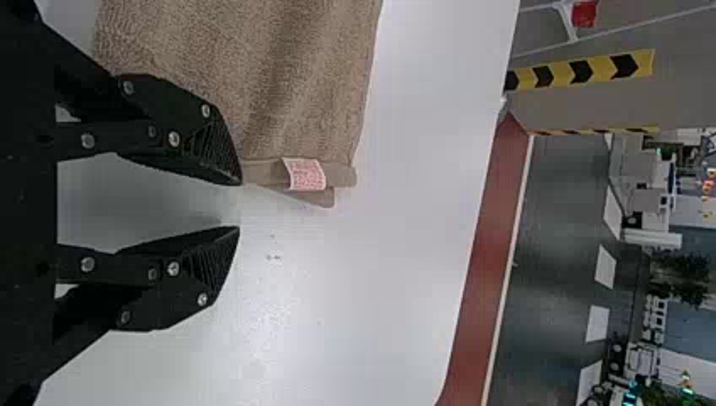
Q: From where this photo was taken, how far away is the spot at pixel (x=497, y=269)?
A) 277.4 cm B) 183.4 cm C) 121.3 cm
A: A) 277.4 cm
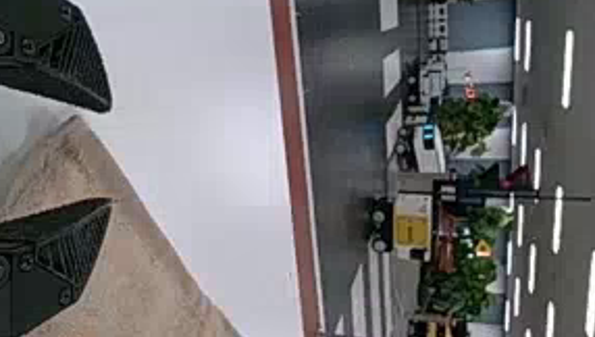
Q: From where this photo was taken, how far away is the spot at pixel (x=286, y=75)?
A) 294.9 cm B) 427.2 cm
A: A) 294.9 cm
